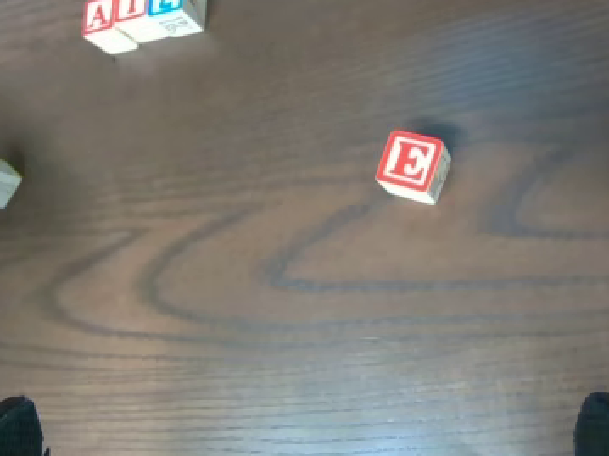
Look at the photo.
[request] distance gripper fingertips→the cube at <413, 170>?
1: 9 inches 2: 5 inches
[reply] 1
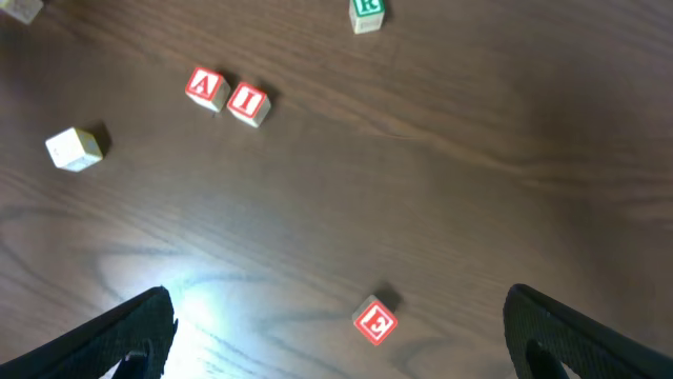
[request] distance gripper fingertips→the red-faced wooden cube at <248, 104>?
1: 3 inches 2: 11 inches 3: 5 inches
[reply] 2
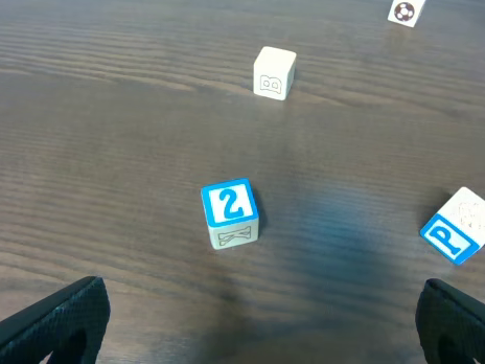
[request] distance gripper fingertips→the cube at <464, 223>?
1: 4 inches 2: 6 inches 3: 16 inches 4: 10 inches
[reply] 2
